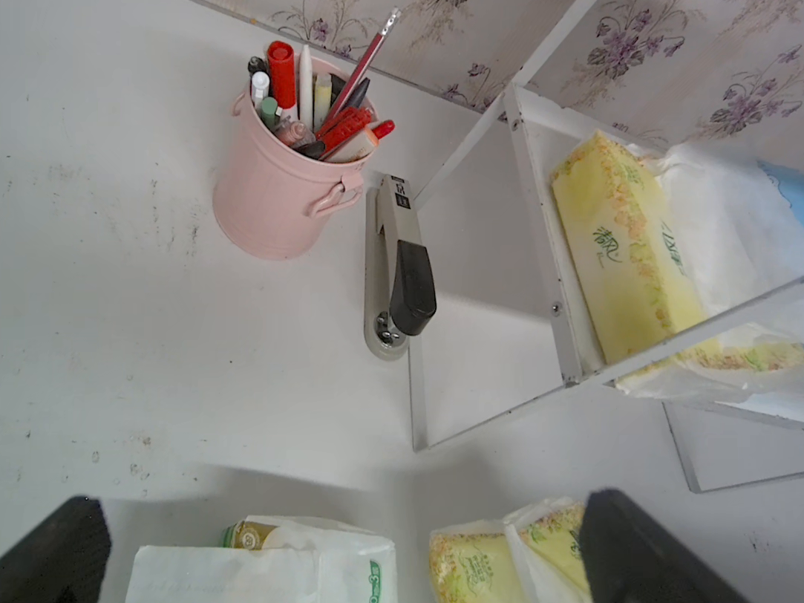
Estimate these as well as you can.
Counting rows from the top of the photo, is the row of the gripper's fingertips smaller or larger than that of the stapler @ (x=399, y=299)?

The row number is larger for the gripper's fingertips.

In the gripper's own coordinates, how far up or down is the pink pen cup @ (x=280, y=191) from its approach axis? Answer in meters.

The up/down offset of the pink pen cup @ (x=280, y=191) from the tool axis, in the gripper's own frame, is 0.038 m down.

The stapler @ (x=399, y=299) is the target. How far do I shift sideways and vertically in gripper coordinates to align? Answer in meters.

The sideways and vertical offset from the gripper's axis to the stapler @ (x=399, y=299) is 0.036 m to the right and 0.115 m down.

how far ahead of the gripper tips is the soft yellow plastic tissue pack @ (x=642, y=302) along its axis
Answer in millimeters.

The soft yellow plastic tissue pack @ (x=642, y=302): 128 mm.

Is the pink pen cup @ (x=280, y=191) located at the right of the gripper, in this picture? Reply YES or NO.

NO.

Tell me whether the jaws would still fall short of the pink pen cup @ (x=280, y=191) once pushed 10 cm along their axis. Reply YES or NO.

YES.

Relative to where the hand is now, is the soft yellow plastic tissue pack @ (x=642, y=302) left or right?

I'd say right.

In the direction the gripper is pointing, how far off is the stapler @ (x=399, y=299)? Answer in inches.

9.4 in in the pointing direction.

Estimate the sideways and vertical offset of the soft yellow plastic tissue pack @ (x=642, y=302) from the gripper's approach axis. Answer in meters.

The alignment correction needed for the soft yellow plastic tissue pack @ (x=642, y=302) in the gripper's own frame is 0.134 m to the right and 0.041 m down.

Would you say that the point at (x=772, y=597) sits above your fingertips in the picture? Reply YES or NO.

NO.

